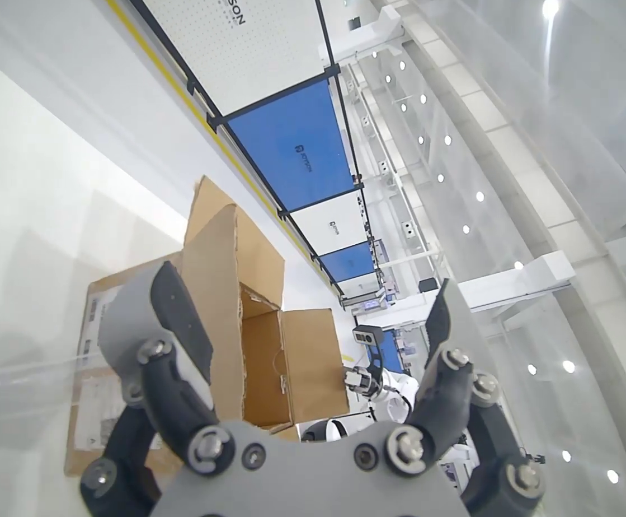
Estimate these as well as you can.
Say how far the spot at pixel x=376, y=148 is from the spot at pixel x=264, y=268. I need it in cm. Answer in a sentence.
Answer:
The distance from the spot at pixel x=376, y=148 to the spot at pixel x=264, y=268 is 772.1 cm.
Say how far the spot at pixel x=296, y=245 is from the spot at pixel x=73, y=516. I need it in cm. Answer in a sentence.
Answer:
The distance from the spot at pixel x=296, y=245 to the spot at pixel x=73, y=516 is 389.8 cm.
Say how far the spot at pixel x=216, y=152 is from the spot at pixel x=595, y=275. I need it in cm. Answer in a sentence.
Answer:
The distance from the spot at pixel x=216, y=152 to the spot at pixel x=595, y=275 is 705.9 cm.
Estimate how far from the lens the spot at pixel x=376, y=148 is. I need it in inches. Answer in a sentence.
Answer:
Along the camera's viewing axis, the spot at pixel x=376, y=148 is 291.4 in out.
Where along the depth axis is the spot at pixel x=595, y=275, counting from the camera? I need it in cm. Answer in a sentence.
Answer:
From the viewpoint of this photo, the spot at pixel x=595, y=275 is 493.7 cm away.
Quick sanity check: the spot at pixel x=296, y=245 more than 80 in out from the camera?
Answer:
Yes.
